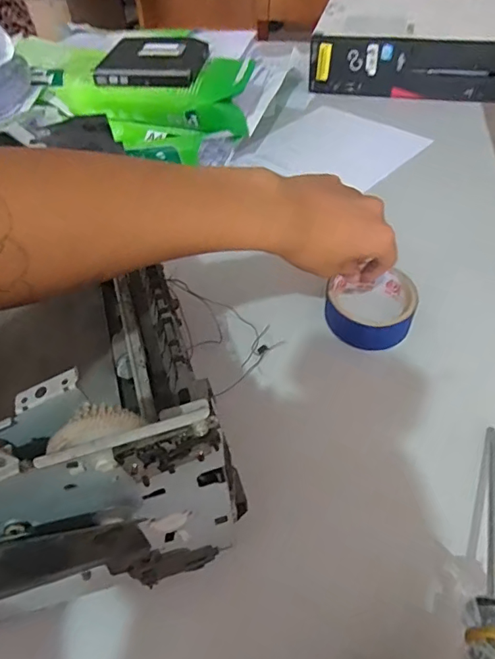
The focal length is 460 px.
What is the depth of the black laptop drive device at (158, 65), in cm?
64.3
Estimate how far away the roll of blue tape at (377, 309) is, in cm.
45.9
